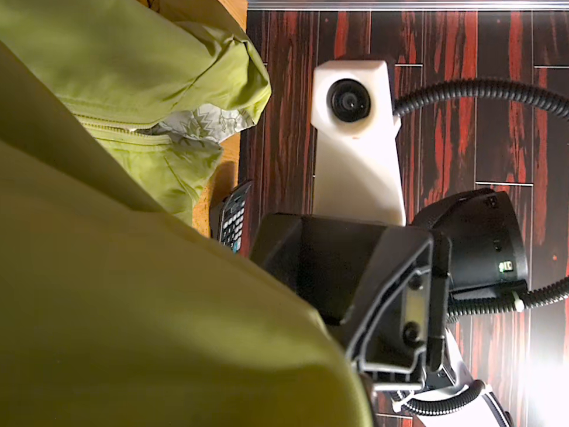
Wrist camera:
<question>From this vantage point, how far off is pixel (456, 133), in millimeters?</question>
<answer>Around 764 mm</answer>
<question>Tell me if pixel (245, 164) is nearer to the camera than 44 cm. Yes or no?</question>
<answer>No</answer>
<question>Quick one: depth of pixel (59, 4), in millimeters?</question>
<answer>Around 266 mm</answer>
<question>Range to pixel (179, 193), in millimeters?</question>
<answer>Around 417 mm</answer>
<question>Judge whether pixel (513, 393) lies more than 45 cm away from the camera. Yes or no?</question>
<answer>Yes</answer>
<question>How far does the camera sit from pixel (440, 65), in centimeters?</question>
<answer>Around 77.0 cm</answer>
